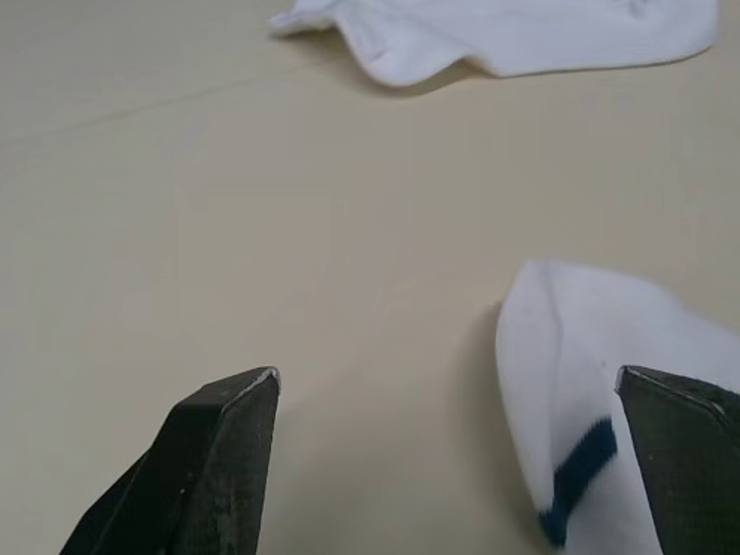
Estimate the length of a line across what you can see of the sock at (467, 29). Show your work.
Actual span: about 23.2 cm
Endpoints: (273, 29), (715, 29)
Apparent span = 715 - 273 = 442 px
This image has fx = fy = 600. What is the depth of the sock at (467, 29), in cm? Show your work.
Depth = focal length * actual span / apparent span = 600 * 23.2 / 442 = 31.5 cm
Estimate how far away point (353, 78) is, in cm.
27.3
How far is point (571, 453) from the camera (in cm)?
12.9
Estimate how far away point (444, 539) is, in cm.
12.0
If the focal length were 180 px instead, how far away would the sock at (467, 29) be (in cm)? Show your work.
Depth = focal length * actual span / apparent span = 180 * 23.2 / 442 = 9.4 cm
